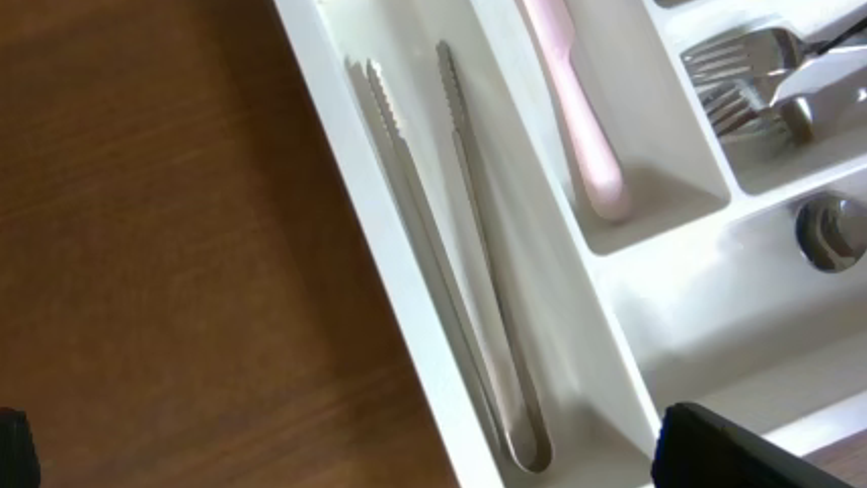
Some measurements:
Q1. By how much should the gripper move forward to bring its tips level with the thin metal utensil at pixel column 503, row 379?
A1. 19.8 cm ahead.

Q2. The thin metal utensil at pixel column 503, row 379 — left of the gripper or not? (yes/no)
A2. No

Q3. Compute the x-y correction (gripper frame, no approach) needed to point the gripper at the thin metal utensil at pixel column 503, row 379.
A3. You'd move 8.0 cm right and 15.8 cm down.

